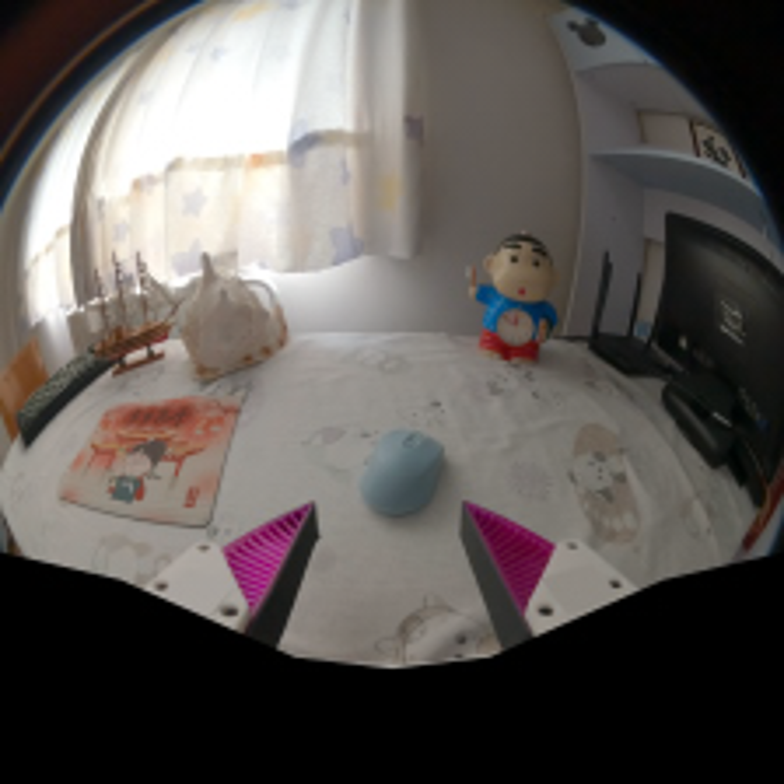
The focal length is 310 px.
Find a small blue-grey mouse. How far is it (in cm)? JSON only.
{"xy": [404, 470], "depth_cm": 24.8}
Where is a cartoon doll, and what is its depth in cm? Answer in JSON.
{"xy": [519, 316], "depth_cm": 45.8}
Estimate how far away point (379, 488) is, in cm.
24.3
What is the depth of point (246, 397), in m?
0.382
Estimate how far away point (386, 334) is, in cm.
57.6
